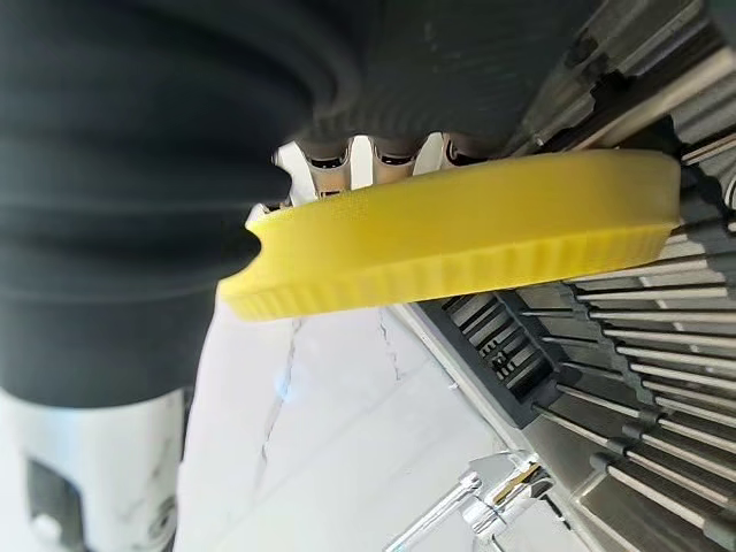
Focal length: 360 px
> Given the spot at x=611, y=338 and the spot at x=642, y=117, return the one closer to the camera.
the spot at x=642, y=117
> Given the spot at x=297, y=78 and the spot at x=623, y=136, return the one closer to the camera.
the spot at x=297, y=78
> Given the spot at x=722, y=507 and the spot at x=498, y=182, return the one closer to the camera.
the spot at x=498, y=182
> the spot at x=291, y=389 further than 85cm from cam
no
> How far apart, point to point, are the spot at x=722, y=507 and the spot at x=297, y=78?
28.7cm
